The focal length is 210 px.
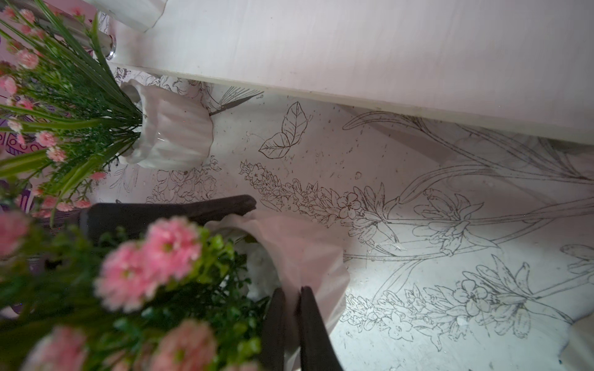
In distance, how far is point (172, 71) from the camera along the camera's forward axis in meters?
0.213

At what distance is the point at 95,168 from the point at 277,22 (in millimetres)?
181

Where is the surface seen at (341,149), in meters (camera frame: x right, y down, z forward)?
(0.046, -0.028, 0.193)

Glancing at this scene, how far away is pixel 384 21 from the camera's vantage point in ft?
0.384

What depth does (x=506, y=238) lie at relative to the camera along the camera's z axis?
5.42 inches

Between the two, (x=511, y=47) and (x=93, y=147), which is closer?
(x=511, y=47)

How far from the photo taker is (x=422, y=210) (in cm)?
16.1

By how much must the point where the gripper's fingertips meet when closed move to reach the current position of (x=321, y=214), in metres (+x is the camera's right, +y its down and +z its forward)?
(0.028, -0.021, 0.105)

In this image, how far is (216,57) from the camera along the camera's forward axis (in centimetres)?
18.2

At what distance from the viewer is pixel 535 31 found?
0.088m

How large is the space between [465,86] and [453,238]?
10.2 centimetres

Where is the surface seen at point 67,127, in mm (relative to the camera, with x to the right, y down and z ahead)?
(-174, -39, 162)

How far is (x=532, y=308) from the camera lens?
0.131 meters

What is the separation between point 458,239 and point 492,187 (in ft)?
0.130

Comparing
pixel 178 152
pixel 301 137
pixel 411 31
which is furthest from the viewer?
pixel 178 152

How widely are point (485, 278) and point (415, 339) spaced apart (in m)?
0.067

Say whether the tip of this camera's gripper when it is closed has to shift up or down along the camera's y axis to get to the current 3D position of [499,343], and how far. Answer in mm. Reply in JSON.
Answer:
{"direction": "down", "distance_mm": 49}

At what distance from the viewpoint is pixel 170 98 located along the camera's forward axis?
0.237 meters

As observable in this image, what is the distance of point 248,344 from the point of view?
0.066 meters

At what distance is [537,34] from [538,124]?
0.035 meters

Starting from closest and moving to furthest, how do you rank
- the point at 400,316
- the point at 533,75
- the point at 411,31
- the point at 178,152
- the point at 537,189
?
the point at 533,75 < the point at 411,31 < the point at 537,189 < the point at 400,316 < the point at 178,152

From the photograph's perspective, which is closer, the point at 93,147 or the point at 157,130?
the point at 93,147

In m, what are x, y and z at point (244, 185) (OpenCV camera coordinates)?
(-0.055, 0.004, 0.249)

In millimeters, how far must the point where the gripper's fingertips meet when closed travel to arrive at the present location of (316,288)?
15

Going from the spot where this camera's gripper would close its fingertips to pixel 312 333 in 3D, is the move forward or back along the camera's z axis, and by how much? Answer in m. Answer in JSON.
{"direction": "back", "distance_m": 0.027}

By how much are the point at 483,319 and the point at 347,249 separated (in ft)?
0.319

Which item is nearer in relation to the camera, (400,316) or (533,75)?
(533,75)
